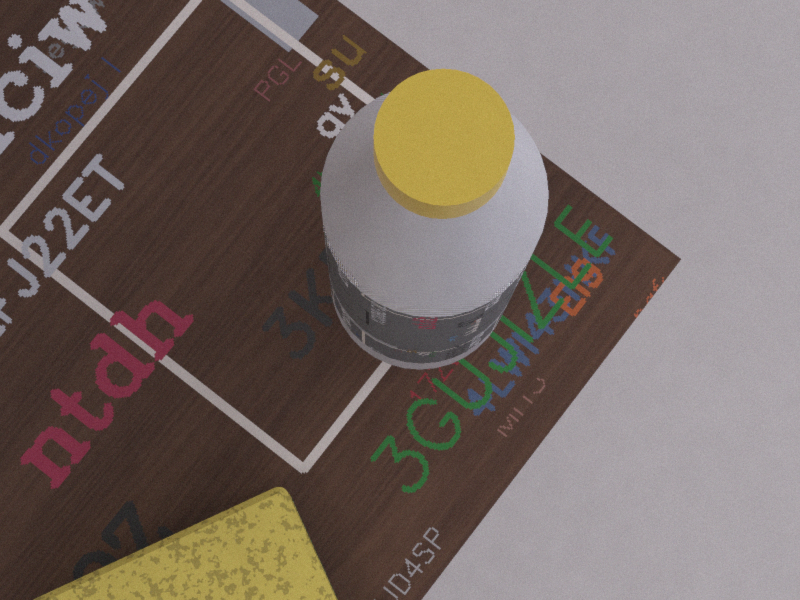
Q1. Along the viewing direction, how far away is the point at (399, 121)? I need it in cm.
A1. 35.4 cm

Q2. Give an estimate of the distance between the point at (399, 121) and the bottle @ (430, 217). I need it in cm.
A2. 2.3 cm

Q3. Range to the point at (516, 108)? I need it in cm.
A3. 143.4 cm

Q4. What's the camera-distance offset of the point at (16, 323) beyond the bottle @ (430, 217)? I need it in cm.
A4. 15.4 cm

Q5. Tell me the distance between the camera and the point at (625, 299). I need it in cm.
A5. 52.3 cm

